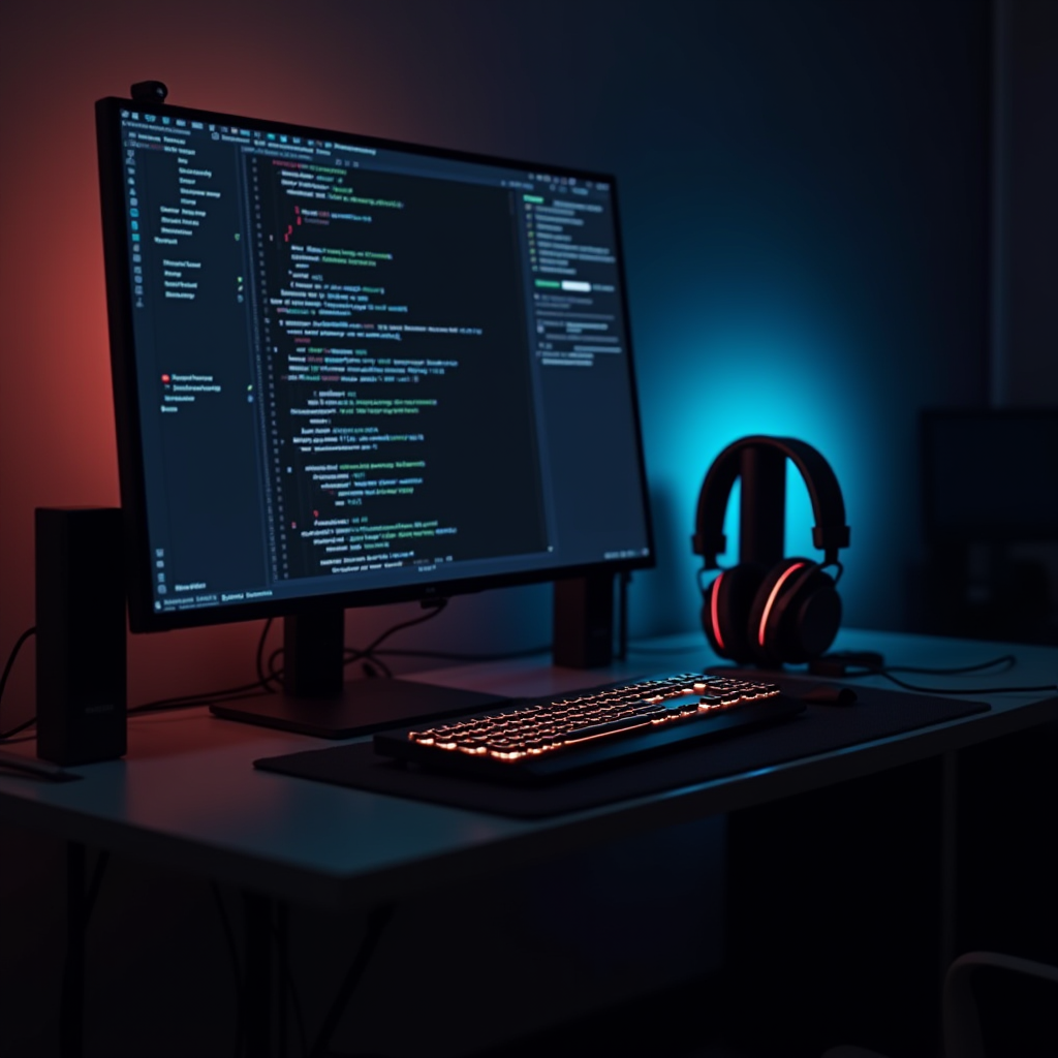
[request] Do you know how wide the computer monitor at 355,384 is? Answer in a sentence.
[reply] I'd say 56cm.
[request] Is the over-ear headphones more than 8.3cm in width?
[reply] Yes.
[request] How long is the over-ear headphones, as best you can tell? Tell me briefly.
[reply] 23cm end to end.
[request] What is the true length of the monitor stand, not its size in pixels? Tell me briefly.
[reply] About 27cm.
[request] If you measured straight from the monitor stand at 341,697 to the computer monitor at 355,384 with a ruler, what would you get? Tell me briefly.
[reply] Roughly 29cm.
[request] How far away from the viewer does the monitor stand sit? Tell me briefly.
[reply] 199cm from the camera.
